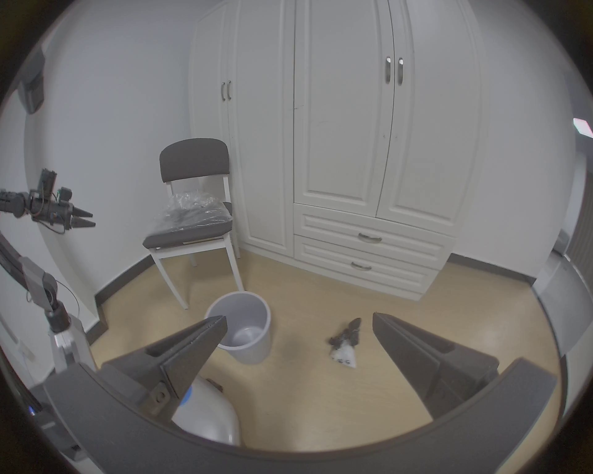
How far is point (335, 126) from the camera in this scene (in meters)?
0.548

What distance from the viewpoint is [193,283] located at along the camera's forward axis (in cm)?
88.2

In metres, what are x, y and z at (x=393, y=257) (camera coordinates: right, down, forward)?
(0.469, 0.095, 0.700)

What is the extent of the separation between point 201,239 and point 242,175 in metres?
0.453

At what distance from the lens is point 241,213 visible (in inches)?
39.81

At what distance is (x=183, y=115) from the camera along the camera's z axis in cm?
82.4

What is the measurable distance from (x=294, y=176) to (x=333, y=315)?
0.704m

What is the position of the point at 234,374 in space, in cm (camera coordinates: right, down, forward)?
(-24.4, 53.7, 48.5)

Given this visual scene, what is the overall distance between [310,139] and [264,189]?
362mm

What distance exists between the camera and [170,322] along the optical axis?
0.639 meters

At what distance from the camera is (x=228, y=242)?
0.632 m

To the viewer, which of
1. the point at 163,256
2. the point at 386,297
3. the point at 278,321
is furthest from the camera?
the point at 386,297

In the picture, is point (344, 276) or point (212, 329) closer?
point (212, 329)

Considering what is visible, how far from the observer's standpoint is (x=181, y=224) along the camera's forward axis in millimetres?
546

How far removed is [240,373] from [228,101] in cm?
127.5

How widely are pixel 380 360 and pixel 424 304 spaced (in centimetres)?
47.2

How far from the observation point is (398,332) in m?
0.062

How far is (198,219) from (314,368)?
0.746m

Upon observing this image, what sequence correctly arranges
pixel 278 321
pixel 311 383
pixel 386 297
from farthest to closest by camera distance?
pixel 386 297, pixel 278 321, pixel 311 383

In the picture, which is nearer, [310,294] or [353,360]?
[353,360]

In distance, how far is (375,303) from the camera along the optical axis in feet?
2.569

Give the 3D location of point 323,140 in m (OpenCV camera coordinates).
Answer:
(0.112, -0.400, 0.598)
